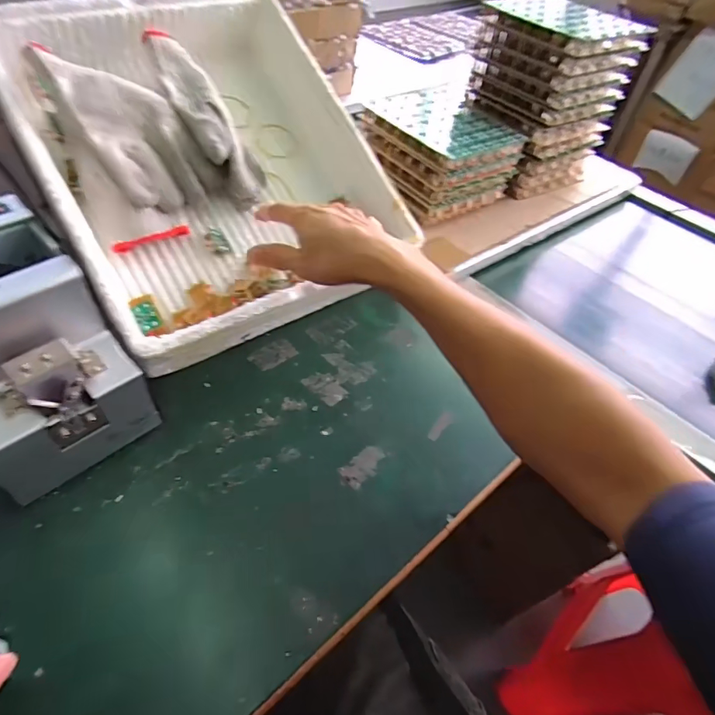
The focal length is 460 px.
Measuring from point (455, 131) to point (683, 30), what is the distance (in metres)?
1.866

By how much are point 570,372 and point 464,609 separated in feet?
2.738

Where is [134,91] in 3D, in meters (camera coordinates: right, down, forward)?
(-0.217, -0.258, 0.451)

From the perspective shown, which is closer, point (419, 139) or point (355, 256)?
point (355, 256)

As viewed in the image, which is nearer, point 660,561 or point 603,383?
point 660,561

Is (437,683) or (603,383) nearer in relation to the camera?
(603,383)

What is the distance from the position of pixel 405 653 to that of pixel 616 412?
391 millimetres

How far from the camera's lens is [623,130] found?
2.065m

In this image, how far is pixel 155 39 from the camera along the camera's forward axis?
1.564 ft

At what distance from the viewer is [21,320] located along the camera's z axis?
0.324 m

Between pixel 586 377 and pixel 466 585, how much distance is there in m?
0.815

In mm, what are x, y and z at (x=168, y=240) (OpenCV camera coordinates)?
(-200, -124, 484)

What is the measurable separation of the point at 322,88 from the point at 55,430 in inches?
18.27

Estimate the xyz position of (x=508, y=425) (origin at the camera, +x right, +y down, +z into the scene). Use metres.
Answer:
(0.105, 0.048, 0.323)

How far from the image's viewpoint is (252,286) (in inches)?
18.99

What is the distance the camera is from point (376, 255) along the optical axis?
343 millimetres

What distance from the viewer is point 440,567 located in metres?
0.968

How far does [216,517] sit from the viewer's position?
36.7cm

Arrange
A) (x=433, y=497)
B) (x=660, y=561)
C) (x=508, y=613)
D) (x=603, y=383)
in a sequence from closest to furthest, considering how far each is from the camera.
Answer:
(x=660, y=561)
(x=603, y=383)
(x=433, y=497)
(x=508, y=613)

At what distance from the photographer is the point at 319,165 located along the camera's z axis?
58.6 centimetres

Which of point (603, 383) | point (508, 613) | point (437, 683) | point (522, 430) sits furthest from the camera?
point (508, 613)

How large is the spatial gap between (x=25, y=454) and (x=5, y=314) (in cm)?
10.2

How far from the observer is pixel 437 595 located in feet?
3.149
